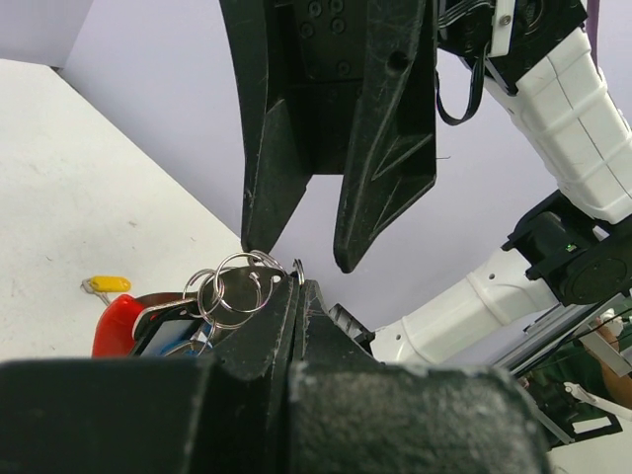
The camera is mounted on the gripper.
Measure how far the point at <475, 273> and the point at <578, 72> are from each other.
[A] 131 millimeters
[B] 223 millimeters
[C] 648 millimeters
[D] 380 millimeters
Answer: B
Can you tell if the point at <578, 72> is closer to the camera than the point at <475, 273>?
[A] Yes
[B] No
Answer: A
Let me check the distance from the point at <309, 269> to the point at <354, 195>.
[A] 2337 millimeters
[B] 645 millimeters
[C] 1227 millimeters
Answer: B
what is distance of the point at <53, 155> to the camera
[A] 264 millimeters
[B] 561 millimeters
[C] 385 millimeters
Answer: B
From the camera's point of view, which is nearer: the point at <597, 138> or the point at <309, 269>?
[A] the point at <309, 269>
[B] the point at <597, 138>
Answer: B
